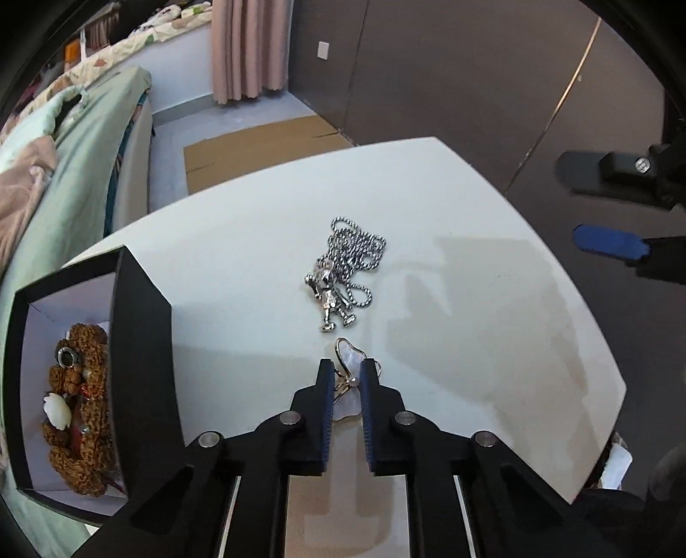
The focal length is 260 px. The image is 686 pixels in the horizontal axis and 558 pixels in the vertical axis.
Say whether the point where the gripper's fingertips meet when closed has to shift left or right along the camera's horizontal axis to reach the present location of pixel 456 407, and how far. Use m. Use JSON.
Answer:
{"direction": "right", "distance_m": 0.062}

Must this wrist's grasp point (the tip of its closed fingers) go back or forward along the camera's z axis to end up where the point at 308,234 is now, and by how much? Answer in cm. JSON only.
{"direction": "forward", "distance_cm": 3.8}

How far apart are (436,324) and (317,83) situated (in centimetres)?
132.8

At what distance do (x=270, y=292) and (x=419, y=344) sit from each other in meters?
0.089

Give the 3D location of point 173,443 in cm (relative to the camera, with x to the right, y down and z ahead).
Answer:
(-7.9, 6.6, 8.9)

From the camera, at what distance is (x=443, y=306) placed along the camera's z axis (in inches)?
6.19

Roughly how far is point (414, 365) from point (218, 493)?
0.114 metres

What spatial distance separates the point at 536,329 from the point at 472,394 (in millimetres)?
80

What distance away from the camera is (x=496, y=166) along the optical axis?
1.637 feet

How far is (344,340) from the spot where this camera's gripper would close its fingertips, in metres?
0.015

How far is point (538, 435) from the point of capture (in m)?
0.124

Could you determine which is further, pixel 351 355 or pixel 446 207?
pixel 446 207

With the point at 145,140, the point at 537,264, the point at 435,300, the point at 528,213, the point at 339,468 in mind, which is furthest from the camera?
the point at 145,140

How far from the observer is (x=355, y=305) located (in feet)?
0.490

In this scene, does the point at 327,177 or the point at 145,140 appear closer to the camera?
the point at 327,177

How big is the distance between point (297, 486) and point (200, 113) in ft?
5.474

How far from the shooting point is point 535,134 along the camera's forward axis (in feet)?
1.199

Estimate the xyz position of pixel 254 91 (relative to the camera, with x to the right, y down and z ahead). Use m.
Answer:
(-0.491, -1.116, 1.032)

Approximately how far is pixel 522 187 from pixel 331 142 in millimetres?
778

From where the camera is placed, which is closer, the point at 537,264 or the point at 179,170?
the point at 537,264

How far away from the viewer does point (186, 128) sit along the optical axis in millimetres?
961

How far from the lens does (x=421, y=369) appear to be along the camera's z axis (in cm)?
13.7

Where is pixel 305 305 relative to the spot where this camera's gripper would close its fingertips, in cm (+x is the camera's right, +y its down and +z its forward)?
(-2.2, -3.1, 1.5)

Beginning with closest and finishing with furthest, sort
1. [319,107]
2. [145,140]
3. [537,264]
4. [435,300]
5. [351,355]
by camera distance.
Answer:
[351,355], [435,300], [537,264], [145,140], [319,107]

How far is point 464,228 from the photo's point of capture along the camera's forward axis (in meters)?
0.192

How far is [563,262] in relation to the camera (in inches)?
17.29

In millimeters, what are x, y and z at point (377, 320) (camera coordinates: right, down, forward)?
(18, 12, 147)
